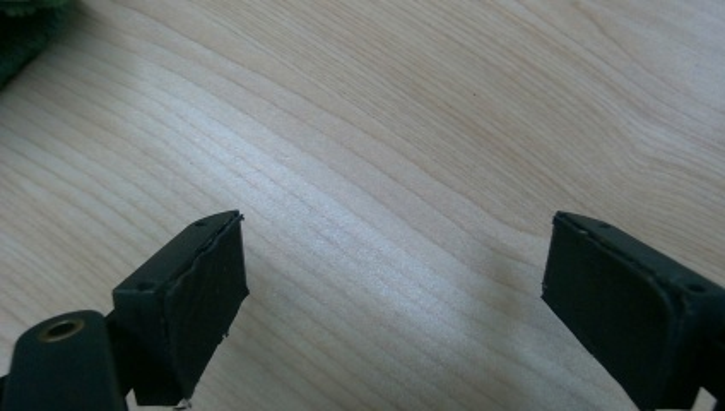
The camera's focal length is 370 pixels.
Compute the depth of pixel (45,175) in camera coordinates. Report lengths in m.
=> 0.119
How much farther than pixel (224,228) is pixel (455,279) from the camera? Report lengths in m.
=> 0.032
Along the viewing direction, how far away is pixel (327,228)? Report lengths in m.
=> 0.117
What's the distance from my viewpoint to pixel (377,281)? Report lengths in m.
=> 0.113
How far is pixel (419,148) from where the picture was taken? Report lengths in m.
=> 0.127
Looking at this photo, what's the depth of pixel (223,79)? Report lengths in m.
=> 0.133
